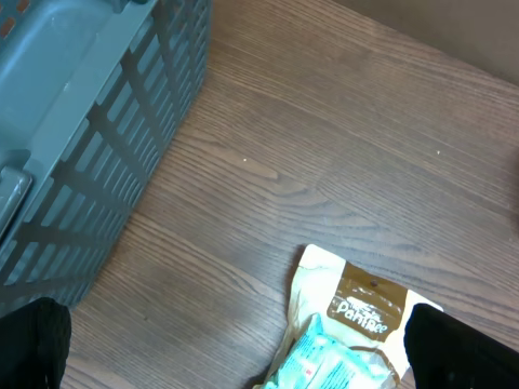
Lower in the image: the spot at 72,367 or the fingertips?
the spot at 72,367

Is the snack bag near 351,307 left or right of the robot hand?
right

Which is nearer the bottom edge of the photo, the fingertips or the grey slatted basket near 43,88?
the fingertips

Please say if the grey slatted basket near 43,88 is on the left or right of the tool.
left

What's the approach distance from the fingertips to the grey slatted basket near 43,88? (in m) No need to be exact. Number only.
0.36

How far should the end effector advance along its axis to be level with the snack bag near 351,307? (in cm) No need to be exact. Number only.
20

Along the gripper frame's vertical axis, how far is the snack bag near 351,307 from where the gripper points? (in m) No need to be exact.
down: 0.18

